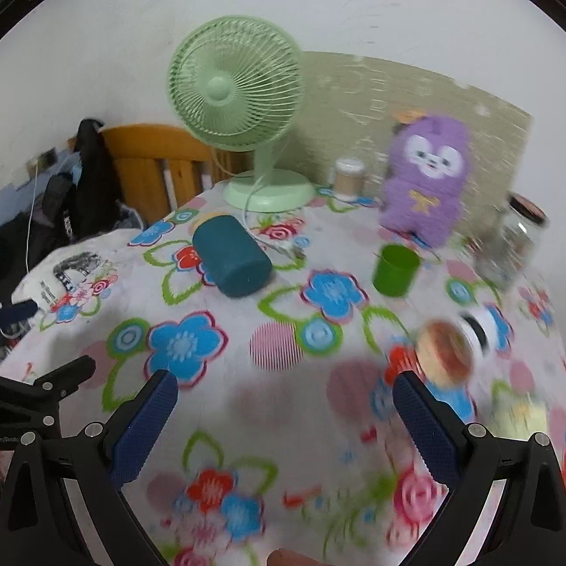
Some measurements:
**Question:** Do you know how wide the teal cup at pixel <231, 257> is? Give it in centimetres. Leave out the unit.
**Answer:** 7

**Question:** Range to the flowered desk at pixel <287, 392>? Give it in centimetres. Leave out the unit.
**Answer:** 23

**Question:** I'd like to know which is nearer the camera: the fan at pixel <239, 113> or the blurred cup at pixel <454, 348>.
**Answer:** blurred cup

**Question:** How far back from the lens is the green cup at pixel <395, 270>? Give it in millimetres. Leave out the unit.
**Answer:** 280

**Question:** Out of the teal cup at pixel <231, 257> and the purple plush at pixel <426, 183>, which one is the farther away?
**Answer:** purple plush

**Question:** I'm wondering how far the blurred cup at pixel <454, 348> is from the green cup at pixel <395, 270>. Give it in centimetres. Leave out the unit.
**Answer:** 11

